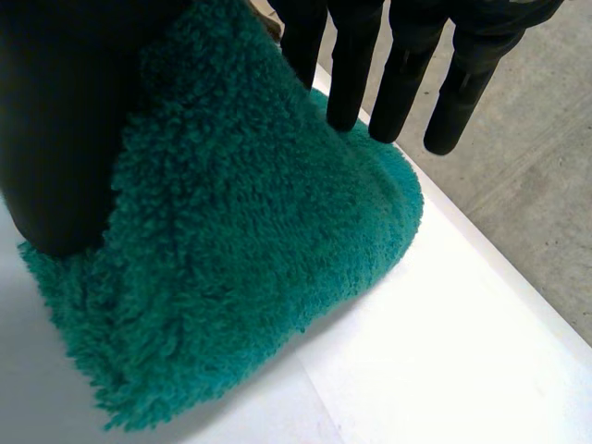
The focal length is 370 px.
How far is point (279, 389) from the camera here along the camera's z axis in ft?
0.378

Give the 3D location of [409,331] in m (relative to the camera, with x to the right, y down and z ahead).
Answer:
(0.059, 0.057, 0.185)

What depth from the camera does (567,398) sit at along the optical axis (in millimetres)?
265

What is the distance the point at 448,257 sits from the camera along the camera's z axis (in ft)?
1.071

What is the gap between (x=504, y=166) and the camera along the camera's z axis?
572 millimetres

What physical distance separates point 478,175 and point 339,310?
53.0cm

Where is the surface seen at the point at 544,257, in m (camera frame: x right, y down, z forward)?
(0.370, 0.057, 0.531)

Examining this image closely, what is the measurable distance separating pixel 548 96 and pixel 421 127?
194mm

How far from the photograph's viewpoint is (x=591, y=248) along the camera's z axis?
1.631ft

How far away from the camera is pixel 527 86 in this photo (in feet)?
1.826

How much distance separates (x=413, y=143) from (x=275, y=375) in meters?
0.624

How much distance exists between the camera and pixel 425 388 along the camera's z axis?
0.158 metres

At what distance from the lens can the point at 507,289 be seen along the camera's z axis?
0.394 meters

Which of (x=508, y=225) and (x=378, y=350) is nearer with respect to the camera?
(x=378, y=350)

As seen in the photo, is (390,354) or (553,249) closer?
(390,354)

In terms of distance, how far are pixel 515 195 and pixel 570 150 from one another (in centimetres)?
9.2
